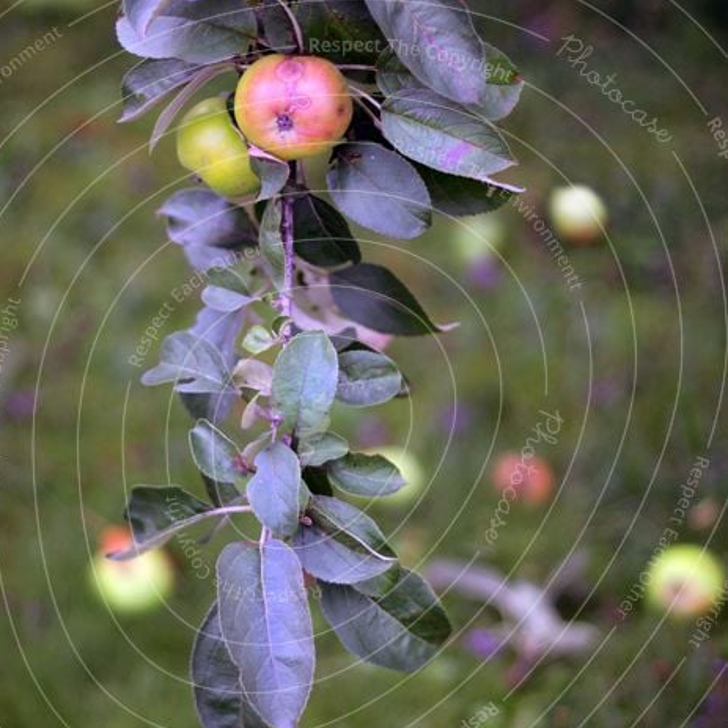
As the crow flies, the orange apple in grass at pixel (293, 106) to pixel (154, 628) is 0.8 m.
As the crow flies, pixel (431, 415) to the apple blossom leaf at pixel (268, 629) is 0.9 m.
As the crow flies, pixel (602, 554) to pixel (170, 705) is 0.4 m.
Measured from the camera, the orange apple in grass at pixel (293, 106) is 0.9 m away.
The apple blossom leaf at pixel (268, 629) appears at a camera distance of 1.0 m.
Judging by eye, pixel (170, 705) is 1.6 m from the camera.
Pixel (154, 628) is at a depth of 1.6 m.
From the lens, pixel (602, 554) is about 1.7 m away.
